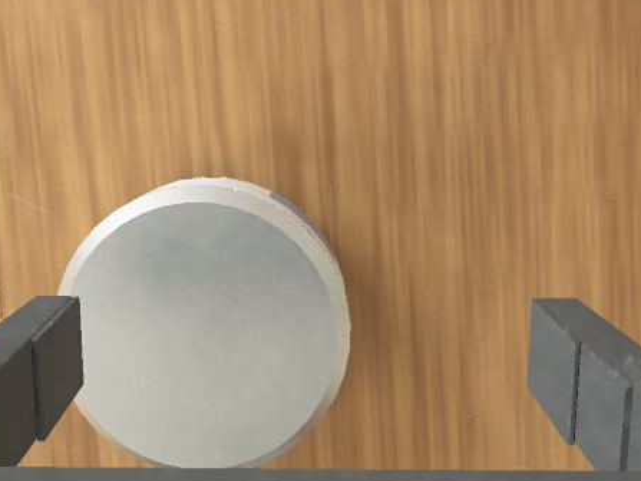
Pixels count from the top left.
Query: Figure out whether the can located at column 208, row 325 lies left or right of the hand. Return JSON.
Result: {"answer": "left"}
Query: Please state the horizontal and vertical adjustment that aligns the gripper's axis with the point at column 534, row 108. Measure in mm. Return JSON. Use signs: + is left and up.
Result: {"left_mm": -72, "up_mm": 48}
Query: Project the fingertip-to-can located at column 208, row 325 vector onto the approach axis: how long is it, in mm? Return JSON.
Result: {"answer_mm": 38}
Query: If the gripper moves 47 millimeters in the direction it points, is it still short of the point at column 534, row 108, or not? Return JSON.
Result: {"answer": true}
